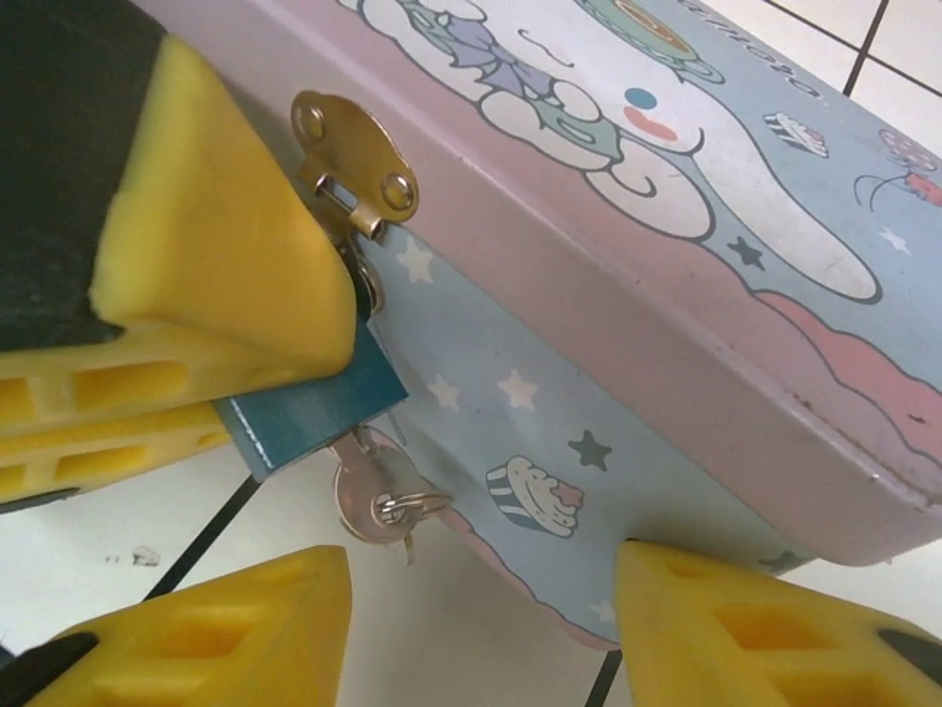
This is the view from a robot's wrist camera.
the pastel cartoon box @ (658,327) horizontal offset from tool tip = right: 2 cm
